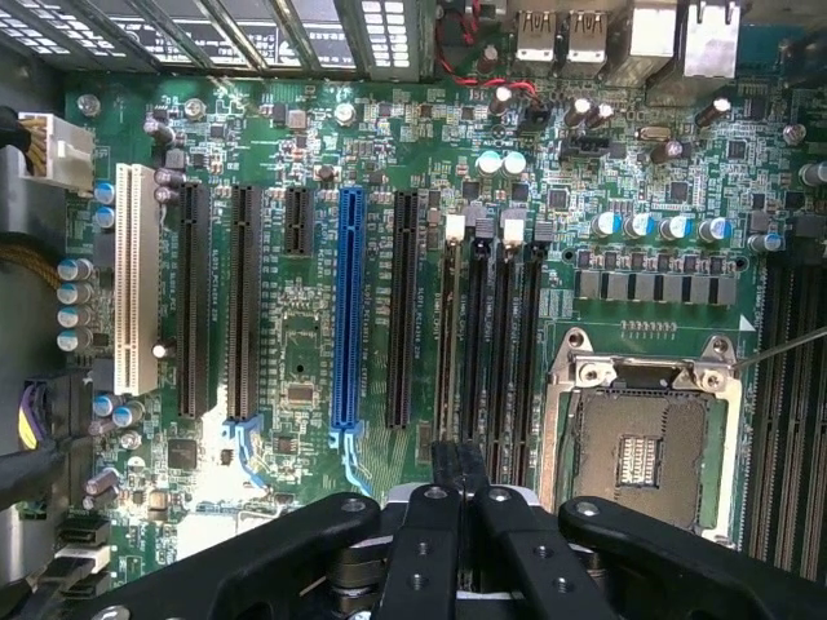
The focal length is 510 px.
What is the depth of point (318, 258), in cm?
19.7
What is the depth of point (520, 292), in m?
0.20
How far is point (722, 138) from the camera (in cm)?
19.0
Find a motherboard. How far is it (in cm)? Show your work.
Position in the image: (352, 274)
Endpoints: (88, 330), (757, 330)
Size in the image = 757 − 88 = 669 px
True size ≈ 26.2 cm
Distance = focal length × true size / size in the image = 510 × 26.2 / 669 = 20.0 cm
